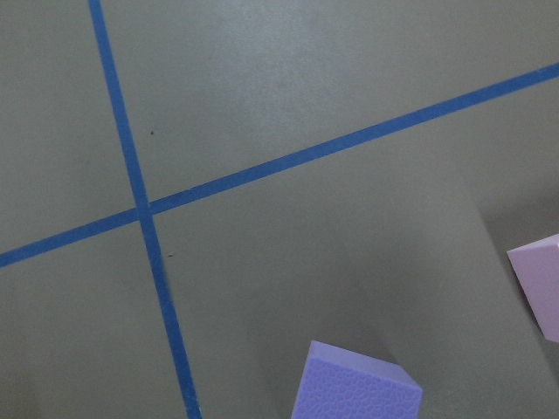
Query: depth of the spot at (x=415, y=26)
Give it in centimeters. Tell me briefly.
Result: About 29.8 cm from the camera.
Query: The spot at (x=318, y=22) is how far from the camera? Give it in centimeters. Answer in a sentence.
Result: It's about 30.5 cm away.
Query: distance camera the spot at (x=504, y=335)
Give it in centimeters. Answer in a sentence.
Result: The camera is 25.3 cm from the spot at (x=504, y=335).
